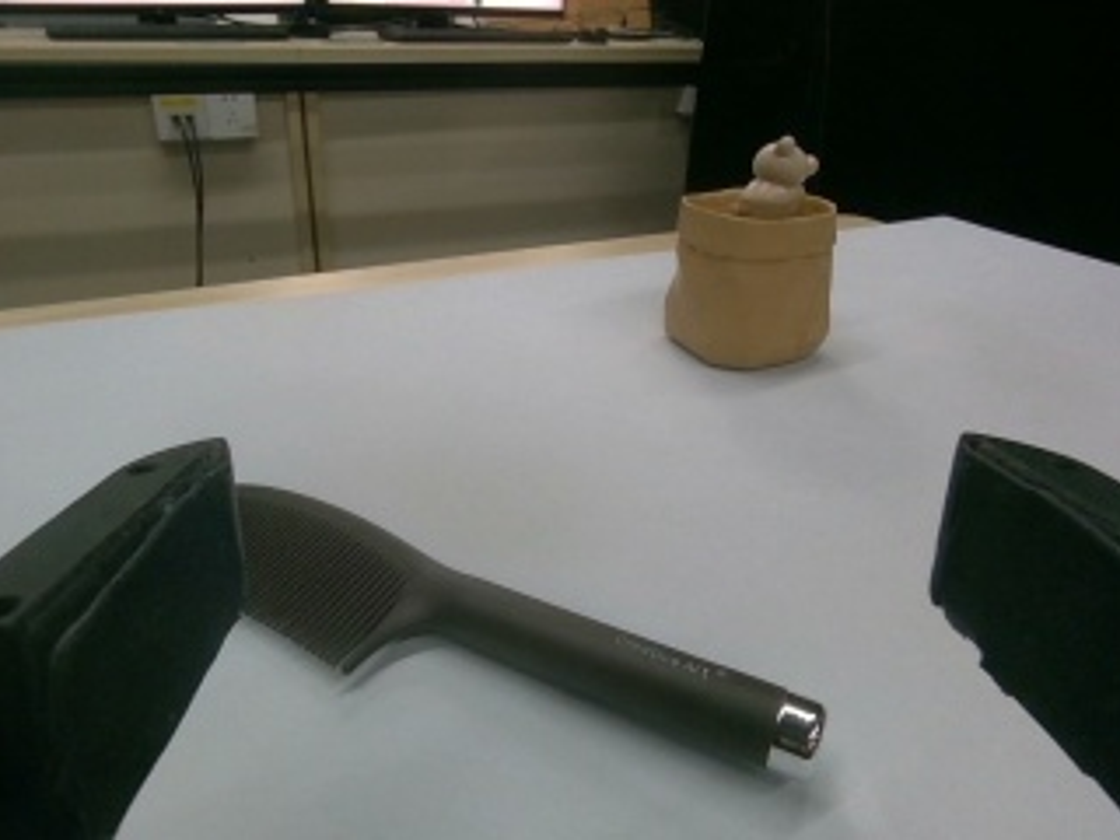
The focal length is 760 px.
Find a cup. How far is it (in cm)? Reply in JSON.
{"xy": [754, 274], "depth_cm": 36.1}
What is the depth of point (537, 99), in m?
1.613
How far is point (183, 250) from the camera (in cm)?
140.6
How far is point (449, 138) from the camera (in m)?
1.567
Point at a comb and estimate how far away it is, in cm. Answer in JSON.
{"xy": [505, 631], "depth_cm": 21.0}
